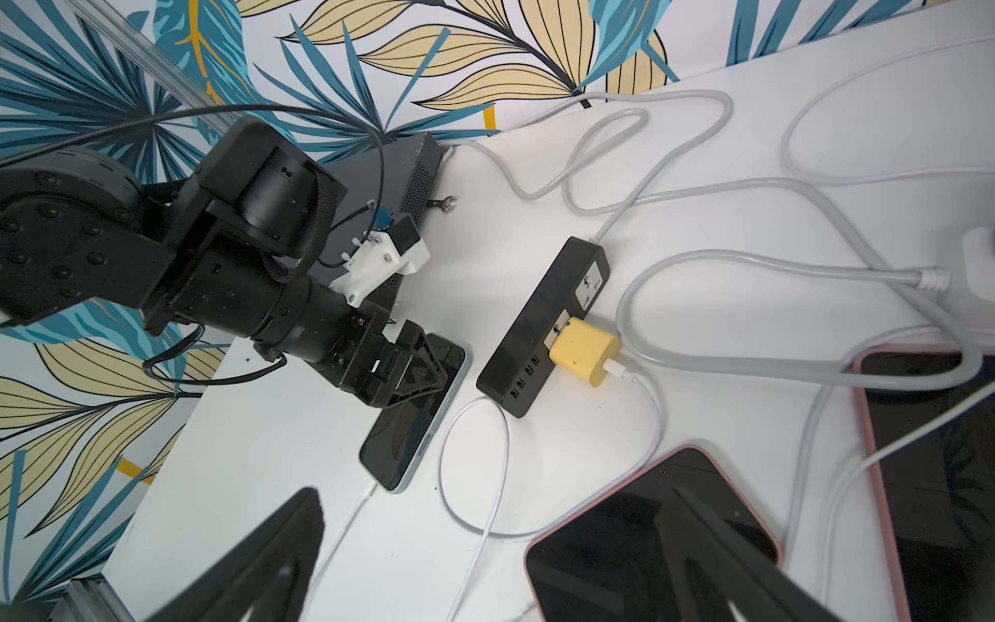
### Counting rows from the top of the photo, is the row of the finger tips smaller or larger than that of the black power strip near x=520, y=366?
larger

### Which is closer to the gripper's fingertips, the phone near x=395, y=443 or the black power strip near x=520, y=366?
black power strip

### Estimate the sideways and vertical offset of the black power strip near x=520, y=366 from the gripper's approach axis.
right by 0.023 m / down by 0.081 m

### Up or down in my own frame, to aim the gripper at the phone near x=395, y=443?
down

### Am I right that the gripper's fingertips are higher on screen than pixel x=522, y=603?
yes

